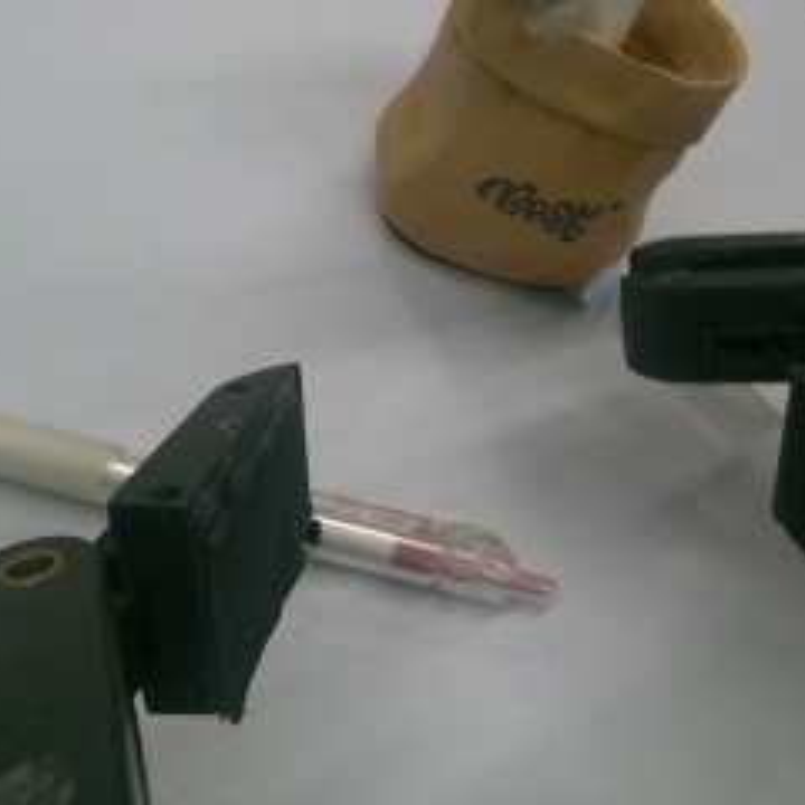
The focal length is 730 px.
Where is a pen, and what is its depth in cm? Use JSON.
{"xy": [451, 558], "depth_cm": 15.7}
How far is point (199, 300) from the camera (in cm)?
18.1
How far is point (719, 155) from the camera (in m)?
0.329
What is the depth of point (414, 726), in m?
0.141
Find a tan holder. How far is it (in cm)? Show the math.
Pixel: (534, 129)
Opposite edges: (438, 41), (656, 187)
Span in pixels = √((656 - 438)² + (187 - 41)²) = 262 px
True span ≈ 6.9 cm
Distance = focal length × true span / span in pixels = 730 × 6.9 / 262 = 19.2 cm
